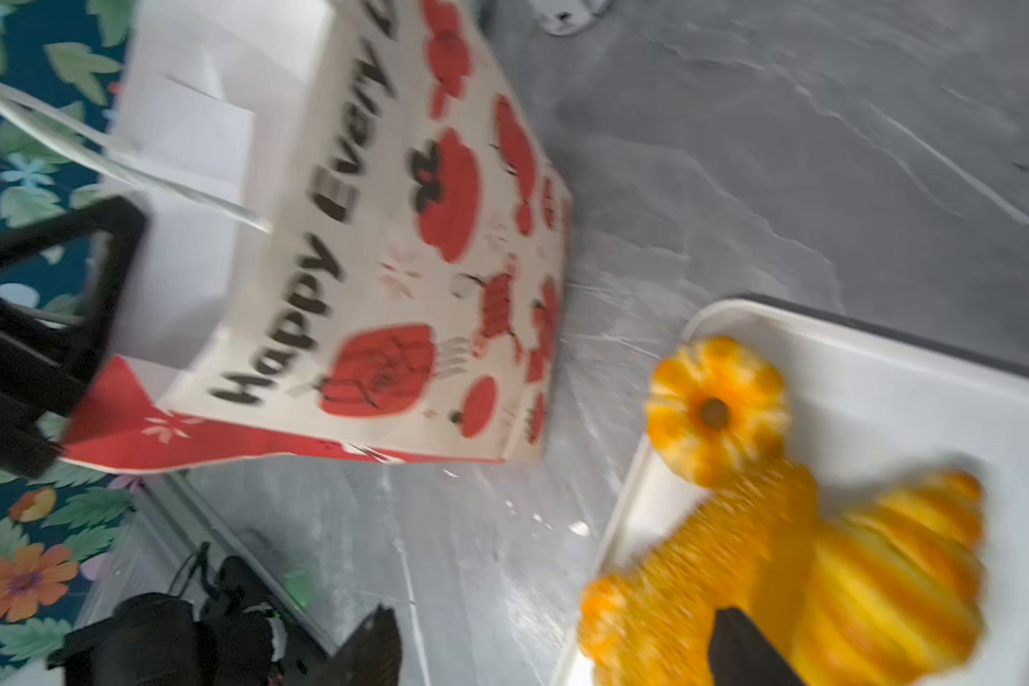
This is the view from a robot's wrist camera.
Does the croissant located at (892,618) come in narrower than 1.7 inches? Yes or no?
Answer:
no
Camera stays still; the croissant moves. Right or left to be horizontally centred?
Answer:
left
Relative to the tray located at (896,408), where is the croissant located at (892,618) along the camera's left/right, up/down and forward/back axes? I need it in inches.
Answer:
left 1.7 inches, down 3.4 inches, back 2.3 inches
